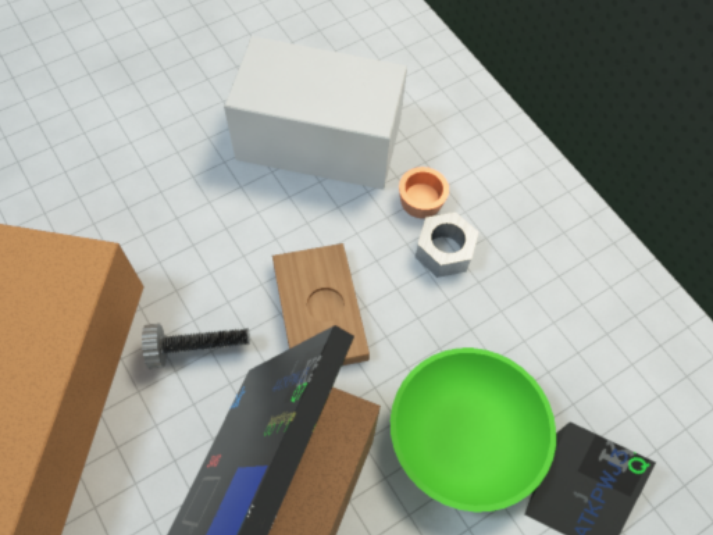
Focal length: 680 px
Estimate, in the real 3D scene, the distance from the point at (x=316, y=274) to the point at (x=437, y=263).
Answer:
2.8 inches
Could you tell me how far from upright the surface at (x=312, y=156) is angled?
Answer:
0 degrees
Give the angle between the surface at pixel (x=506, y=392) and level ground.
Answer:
43 degrees
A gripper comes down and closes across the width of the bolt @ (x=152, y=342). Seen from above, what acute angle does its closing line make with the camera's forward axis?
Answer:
7 degrees
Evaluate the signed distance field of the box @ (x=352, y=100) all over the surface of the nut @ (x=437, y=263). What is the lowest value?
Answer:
1.5 inches
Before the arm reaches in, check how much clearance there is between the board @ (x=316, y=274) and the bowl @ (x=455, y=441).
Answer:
1.1 inches
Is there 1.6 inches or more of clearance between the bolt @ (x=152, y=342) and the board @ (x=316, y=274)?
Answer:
no
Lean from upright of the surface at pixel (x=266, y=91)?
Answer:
90 degrees
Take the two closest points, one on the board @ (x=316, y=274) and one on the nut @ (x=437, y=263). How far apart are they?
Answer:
1.6 inches
